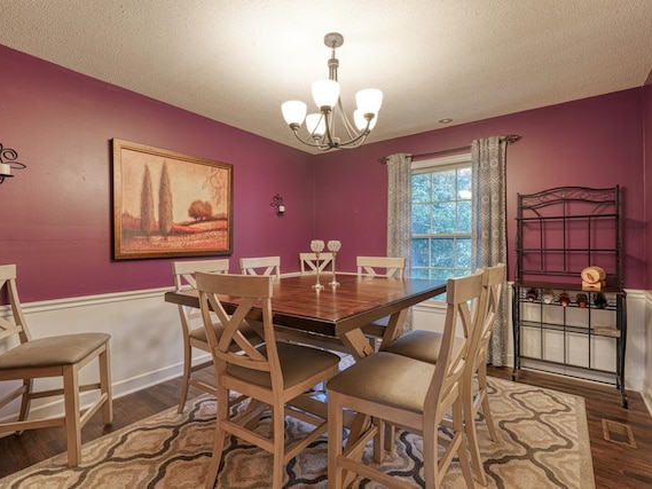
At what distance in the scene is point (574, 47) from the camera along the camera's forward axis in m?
2.10

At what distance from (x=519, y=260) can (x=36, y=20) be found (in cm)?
385

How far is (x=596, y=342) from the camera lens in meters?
2.84

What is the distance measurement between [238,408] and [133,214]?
5.61 feet

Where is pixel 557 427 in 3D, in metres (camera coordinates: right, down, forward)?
(1.44, 1.14, 2.10)

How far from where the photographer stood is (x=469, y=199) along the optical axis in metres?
3.51

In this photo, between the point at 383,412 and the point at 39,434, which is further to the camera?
the point at 39,434

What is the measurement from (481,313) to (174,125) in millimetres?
2866

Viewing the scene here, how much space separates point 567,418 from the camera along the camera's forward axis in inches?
87.1

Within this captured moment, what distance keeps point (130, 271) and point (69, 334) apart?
2.18 feet

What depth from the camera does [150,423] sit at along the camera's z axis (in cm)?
219

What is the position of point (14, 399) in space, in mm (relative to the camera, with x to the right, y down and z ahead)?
(-1900, 943, 2042)

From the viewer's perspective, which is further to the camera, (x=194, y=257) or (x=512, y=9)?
(x=194, y=257)

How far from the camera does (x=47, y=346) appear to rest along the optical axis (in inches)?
74.2

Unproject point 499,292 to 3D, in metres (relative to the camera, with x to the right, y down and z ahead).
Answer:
(0.97, 0.27, 1.89)

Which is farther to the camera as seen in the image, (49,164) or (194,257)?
(194,257)

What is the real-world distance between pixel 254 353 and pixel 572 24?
2.42 metres

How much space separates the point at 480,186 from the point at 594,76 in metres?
1.14

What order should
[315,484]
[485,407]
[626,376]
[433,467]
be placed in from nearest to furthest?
[433,467] → [315,484] → [485,407] → [626,376]

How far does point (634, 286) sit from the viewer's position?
269 centimetres

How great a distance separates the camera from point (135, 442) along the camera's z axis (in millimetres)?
1962

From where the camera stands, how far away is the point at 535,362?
3055 mm

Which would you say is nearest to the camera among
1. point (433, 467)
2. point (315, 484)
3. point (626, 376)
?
point (433, 467)
